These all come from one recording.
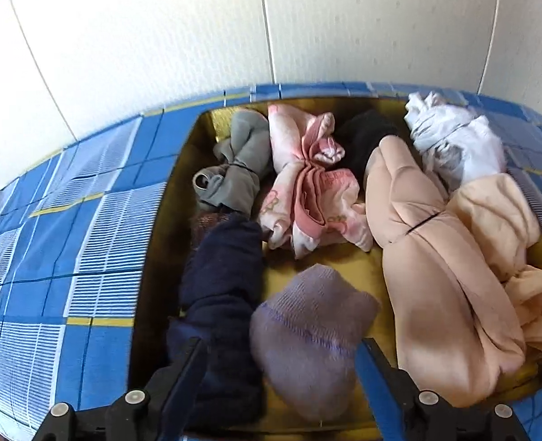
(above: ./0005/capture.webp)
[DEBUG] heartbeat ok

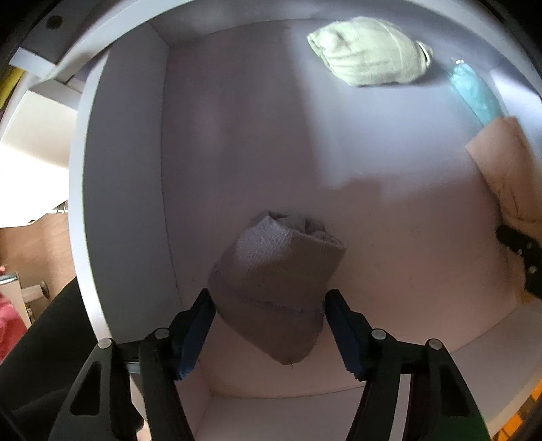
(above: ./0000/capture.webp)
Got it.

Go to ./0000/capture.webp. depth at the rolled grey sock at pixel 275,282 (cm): 10.1
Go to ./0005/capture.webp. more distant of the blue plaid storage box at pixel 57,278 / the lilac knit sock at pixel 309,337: blue plaid storage box
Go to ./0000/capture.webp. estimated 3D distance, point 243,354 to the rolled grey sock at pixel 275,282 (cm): 8.8
